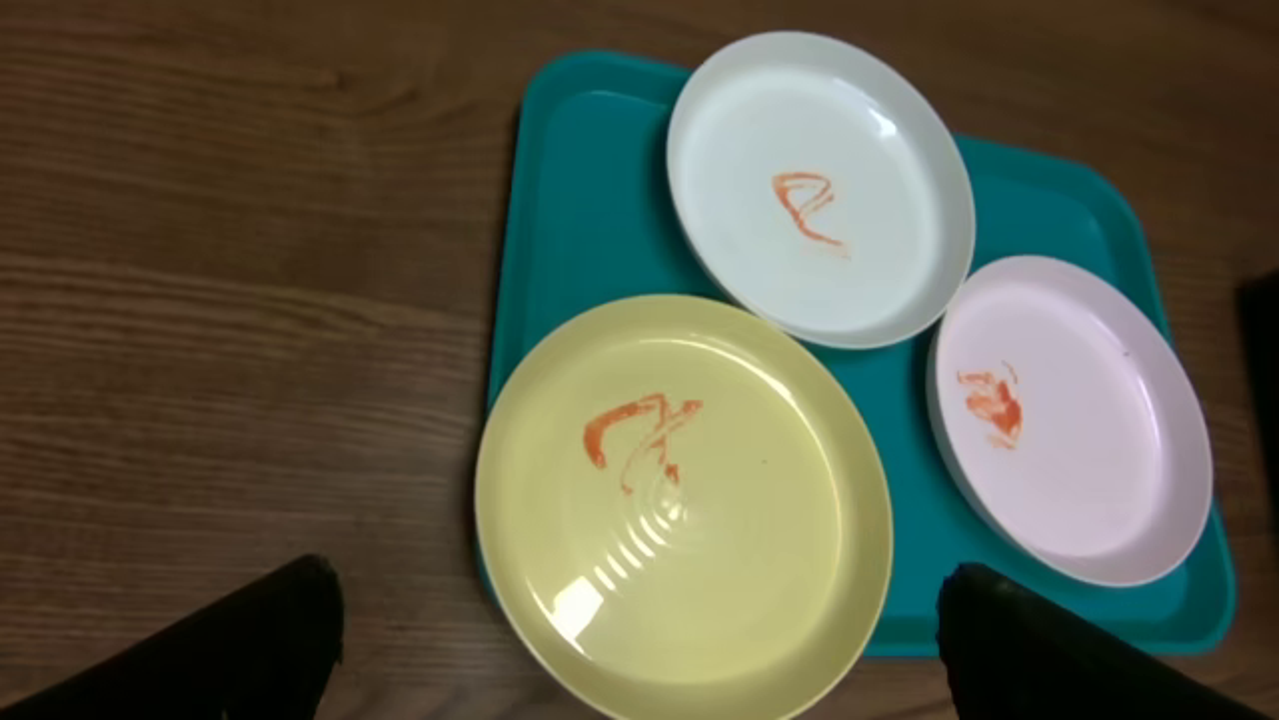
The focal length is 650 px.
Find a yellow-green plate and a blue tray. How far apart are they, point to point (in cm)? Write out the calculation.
Yellow-green plate: pixel (686, 517), depth: about 28.6 cm
Blue tray: pixel (596, 251), depth: about 33.0 cm
Difference in the image plane: about 13.1 cm
Depth difference = 33.0 - 28.6 = 4.4 cm
Straight-line distance = sqrt(difference in the image plane^2 + depth difference^2) = sqrt(13.1^2 + 4.4^2) = 13.8 cm
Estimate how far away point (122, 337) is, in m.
0.26
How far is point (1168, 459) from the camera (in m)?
0.38
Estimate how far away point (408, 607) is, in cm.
25.8
